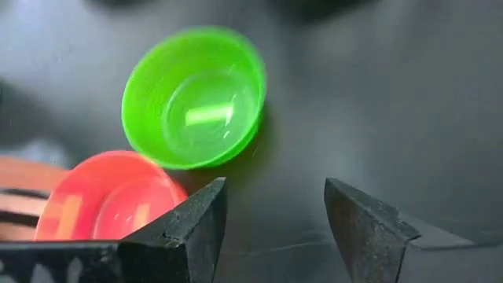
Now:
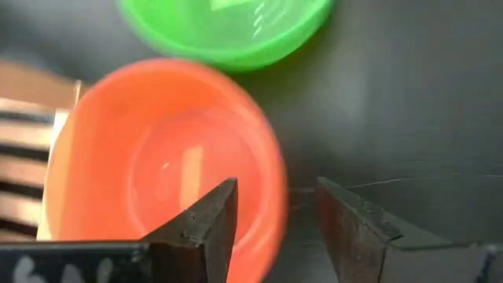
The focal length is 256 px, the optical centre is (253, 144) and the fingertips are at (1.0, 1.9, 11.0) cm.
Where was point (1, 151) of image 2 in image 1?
[1, 218]
